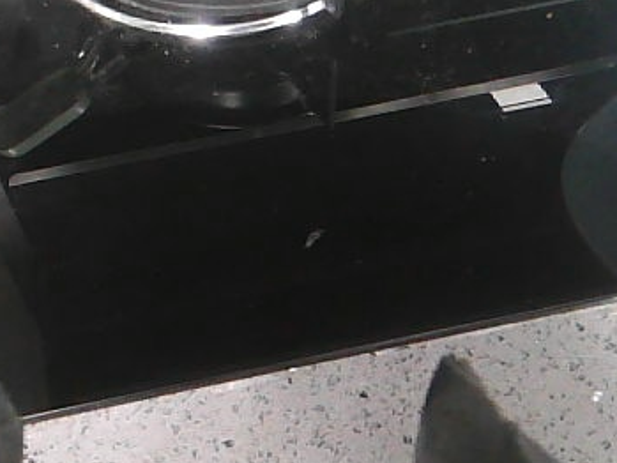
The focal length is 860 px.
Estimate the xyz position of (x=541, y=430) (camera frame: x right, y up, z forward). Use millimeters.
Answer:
(74, -63, 283)

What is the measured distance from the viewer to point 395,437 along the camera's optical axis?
28.0 centimetres

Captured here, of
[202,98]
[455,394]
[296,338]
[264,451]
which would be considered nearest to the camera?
[455,394]

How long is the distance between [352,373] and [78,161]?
0.137 meters

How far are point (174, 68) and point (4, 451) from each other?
0.278 meters

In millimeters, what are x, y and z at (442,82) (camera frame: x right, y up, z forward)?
(54, 61, 360)

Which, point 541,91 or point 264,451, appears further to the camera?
point 541,91

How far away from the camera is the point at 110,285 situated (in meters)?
0.306

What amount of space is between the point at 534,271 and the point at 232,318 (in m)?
0.108

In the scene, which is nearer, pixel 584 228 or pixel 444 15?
pixel 584 228

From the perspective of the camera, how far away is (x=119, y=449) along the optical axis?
275 millimetres

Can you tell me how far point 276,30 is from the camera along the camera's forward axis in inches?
14.76

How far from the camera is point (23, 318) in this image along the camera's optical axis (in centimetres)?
29.8

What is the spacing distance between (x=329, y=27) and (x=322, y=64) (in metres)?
0.021

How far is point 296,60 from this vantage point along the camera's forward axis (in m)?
0.366

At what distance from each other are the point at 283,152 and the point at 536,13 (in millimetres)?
130

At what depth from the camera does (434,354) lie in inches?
11.70

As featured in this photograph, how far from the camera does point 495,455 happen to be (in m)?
0.098

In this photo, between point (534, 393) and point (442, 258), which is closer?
point (534, 393)

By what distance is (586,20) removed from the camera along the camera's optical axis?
380 millimetres

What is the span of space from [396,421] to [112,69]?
0.188m

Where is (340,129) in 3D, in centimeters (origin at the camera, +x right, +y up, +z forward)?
(1.2, 4.0, 34.6)

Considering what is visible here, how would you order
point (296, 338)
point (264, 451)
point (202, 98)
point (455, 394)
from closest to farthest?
point (455, 394) < point (264, 451) < point (296, 338) < point (202, 98)
